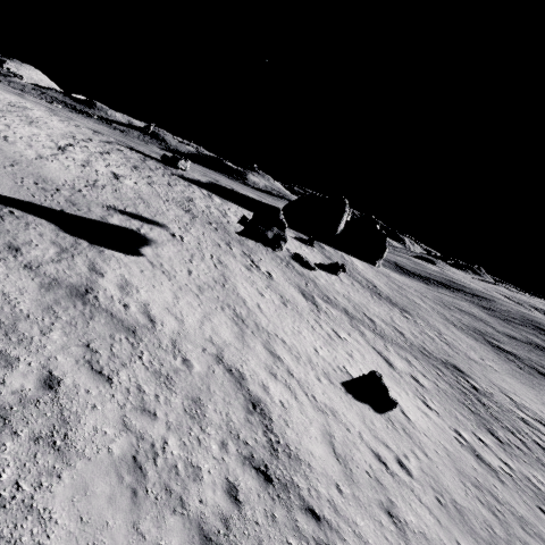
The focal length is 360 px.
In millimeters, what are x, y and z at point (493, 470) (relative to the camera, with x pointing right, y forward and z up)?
(9437, 14592, -8462)

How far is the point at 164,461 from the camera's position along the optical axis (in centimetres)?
724

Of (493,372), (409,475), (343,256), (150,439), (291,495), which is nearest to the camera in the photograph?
(150,439)

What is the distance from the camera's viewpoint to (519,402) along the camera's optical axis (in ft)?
87.6

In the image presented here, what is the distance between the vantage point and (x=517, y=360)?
1608 inches

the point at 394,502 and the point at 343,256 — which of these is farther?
the point at 343,256

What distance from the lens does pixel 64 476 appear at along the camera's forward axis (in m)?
6.09

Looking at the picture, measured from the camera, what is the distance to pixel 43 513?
5.50 metres

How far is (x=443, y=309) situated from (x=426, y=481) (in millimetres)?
46004

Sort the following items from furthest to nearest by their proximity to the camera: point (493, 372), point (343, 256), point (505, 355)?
1. point (343, 256)
2. point (505, 355)
3. point (493, 372)

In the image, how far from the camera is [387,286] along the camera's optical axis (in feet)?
157

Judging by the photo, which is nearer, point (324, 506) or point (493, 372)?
point (324, 506)

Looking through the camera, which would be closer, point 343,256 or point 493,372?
point 493,372

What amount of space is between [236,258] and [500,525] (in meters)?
17.3

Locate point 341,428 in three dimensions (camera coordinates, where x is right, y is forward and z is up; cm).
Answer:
(229, 1166, -511)

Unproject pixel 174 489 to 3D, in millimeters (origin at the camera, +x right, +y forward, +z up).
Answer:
(-1761, 6820, -3991)

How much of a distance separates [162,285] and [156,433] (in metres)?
6.99

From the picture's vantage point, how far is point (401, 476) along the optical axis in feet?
36.0

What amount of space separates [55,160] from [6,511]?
18.9 metres

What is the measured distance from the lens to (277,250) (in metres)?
19.4

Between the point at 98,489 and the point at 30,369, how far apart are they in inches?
114

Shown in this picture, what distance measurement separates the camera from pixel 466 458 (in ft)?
47.3

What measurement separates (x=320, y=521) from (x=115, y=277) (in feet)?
30.9
